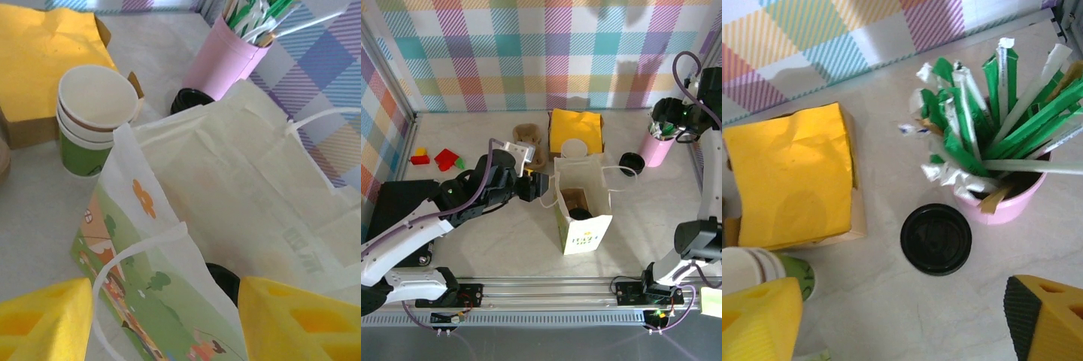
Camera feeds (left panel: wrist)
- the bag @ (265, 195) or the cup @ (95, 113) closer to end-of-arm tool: bag
